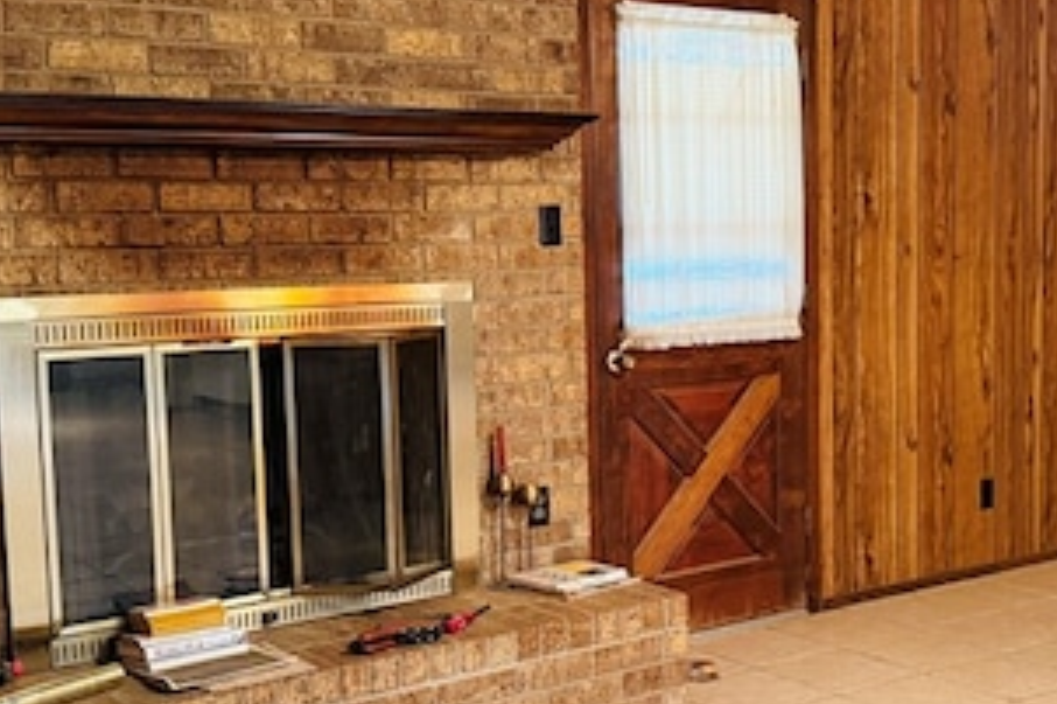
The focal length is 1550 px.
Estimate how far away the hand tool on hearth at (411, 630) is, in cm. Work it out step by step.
Opposite edges: (347, 647), (484, 615)
Actual size ≈ 34.4 cm
Size in pixels = √((484 - 347)² + (647 - 615)²) = 141 px
Distance = focal length · actual size / size in pixels = 1550 · 34.4 / 141 = 378.2 cm
